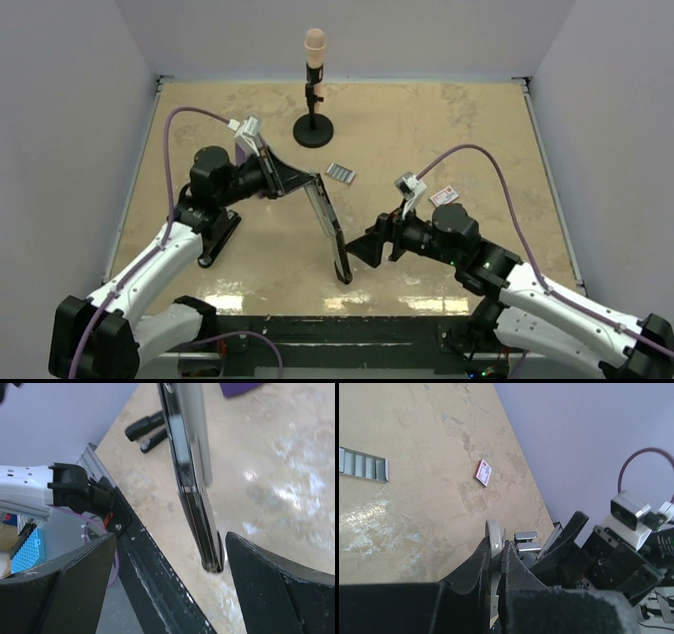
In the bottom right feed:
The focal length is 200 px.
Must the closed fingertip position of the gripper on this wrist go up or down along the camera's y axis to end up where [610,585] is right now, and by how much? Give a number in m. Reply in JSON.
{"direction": "down", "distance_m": 0.075}

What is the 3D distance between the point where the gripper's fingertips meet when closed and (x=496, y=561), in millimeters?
48

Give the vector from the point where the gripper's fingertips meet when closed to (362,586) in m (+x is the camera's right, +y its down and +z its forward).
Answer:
(-0.016, -0.012, -0.115)

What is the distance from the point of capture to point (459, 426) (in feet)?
1.673

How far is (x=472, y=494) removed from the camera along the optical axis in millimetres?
481

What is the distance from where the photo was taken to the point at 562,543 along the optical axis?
295 mm

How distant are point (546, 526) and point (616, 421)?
0.412 meters

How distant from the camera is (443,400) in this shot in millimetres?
488

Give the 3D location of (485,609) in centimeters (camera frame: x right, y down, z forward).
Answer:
(-0.8, 3.3, 6.7)

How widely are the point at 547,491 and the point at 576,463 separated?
15.4 centimetres

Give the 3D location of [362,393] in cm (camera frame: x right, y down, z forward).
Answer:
(-24.3, -19.2, 33.2)

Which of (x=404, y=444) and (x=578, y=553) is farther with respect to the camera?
(x=404, y=444)

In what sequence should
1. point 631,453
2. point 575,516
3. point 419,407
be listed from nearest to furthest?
point 575,516 < point 419,407 < point 631,453

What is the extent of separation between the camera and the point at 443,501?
0.407m

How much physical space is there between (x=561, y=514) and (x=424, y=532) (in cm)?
58.9

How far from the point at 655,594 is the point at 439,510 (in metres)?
0.861

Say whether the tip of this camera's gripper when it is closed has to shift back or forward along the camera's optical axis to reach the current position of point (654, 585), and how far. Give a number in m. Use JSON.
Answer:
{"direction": "forward", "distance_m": 0.078}

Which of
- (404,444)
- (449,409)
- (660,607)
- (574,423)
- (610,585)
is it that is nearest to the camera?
(610,585)

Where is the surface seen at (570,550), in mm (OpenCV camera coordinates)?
(94, 63, 315)

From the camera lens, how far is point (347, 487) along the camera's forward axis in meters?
0.279

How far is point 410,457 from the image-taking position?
1.219 feet

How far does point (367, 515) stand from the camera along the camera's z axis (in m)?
0.291

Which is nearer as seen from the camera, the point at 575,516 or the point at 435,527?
the point at 575,516

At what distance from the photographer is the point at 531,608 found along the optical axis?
0.031 metres

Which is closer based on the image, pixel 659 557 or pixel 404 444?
pixel 659 557

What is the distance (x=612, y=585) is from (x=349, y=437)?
16.78 inches

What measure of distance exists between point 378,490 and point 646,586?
384 mm
